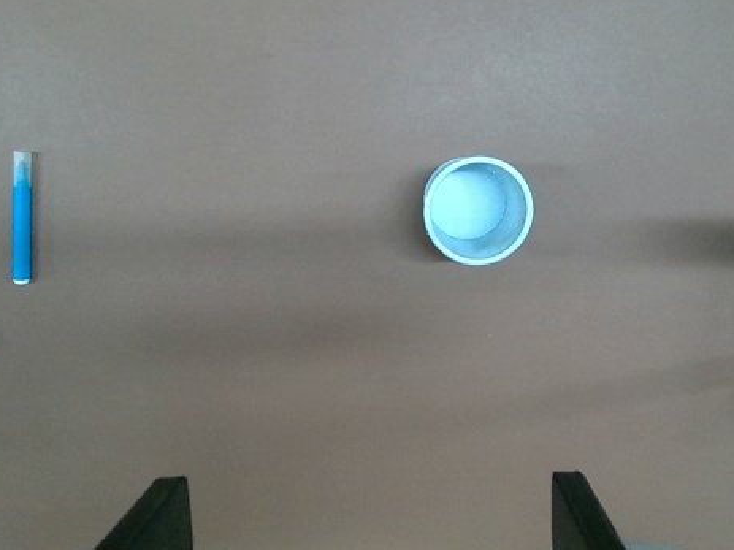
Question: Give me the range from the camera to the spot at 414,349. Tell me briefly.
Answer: About 63 centimetres.

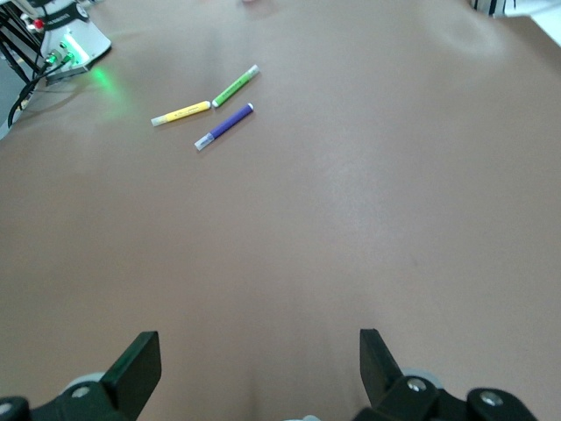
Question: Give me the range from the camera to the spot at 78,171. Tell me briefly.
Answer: About 70 centimetres.

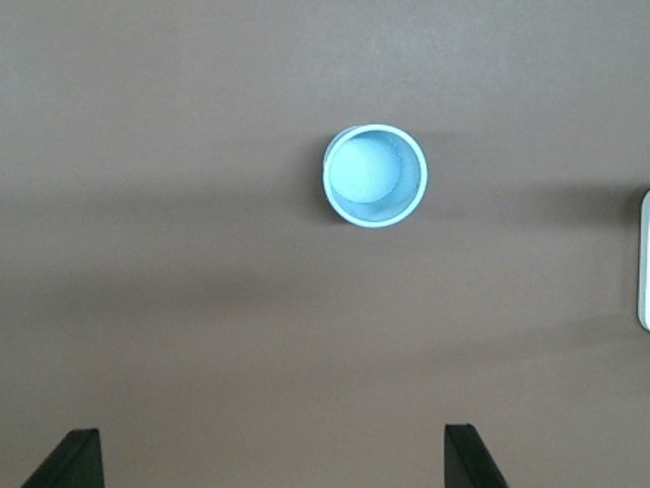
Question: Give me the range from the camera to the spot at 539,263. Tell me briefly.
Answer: About 62 centimetres.

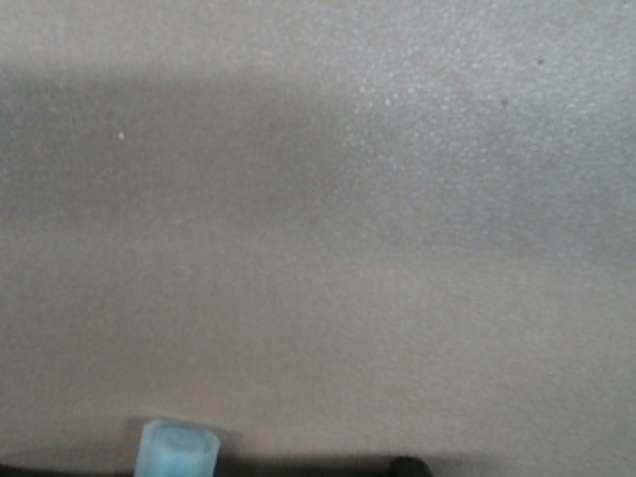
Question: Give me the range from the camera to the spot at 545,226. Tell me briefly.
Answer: About 14 centimetres.

